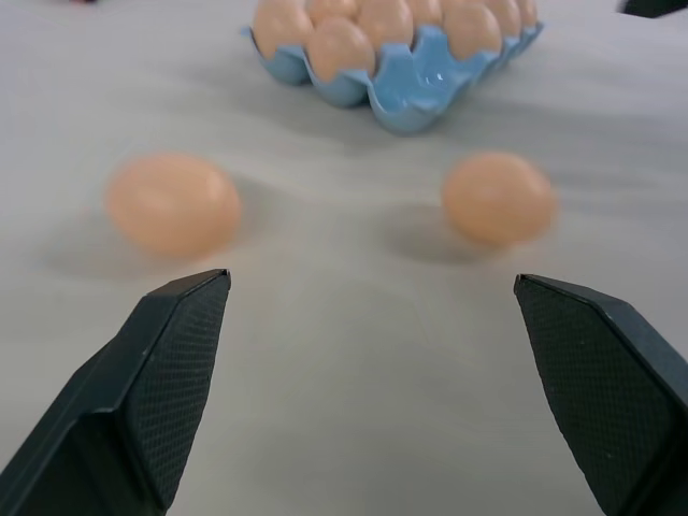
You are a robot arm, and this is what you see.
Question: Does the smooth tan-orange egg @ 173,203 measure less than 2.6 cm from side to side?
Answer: no

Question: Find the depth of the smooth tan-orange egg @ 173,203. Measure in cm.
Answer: 14.3

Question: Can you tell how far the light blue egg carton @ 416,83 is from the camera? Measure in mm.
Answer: 249

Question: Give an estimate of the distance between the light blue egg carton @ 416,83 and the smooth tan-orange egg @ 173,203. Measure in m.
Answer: 0.169

